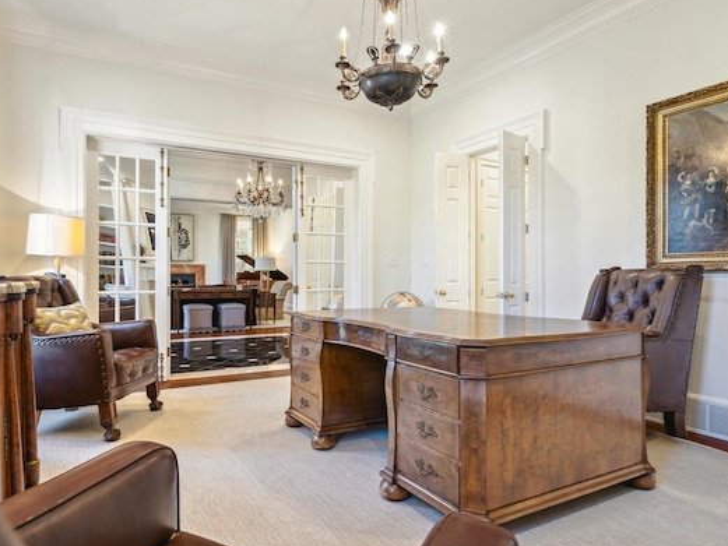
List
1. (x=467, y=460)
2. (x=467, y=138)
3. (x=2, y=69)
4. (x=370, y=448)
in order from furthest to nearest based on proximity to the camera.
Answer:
(x=467, y=138), (x=2, y=69), (x=370, y=448), (x=467, y=460)

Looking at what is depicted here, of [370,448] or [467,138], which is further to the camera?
[467,138]

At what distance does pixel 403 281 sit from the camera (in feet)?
18.4

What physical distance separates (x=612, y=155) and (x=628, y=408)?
2198mm

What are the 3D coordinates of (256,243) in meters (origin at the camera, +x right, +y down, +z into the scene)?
(-2.83, -0.77, 11.95)

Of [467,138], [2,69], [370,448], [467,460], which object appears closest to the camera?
[467,460]

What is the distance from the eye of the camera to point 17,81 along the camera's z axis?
11.8ft

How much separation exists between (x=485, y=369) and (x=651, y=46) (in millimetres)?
3003

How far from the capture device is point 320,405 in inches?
105

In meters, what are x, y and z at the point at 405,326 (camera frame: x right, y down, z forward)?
(0.19, 0.25, 2.14)

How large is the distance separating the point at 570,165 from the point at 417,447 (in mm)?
2911

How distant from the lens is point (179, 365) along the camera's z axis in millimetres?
4939

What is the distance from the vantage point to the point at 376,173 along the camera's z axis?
17.8 feet

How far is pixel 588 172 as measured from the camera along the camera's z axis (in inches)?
148

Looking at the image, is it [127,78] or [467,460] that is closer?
[467,460]

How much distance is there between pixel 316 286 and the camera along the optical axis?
5.26 meters

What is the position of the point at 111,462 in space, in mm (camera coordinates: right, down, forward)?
(-526, 395, 924)

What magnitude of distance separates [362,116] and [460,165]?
1321 millimetres

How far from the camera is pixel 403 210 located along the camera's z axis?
5.60 m

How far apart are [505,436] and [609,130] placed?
2.84m

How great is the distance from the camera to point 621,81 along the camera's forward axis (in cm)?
357

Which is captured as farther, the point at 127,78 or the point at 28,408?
the point at 127,78

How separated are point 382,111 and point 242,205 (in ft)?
11.5
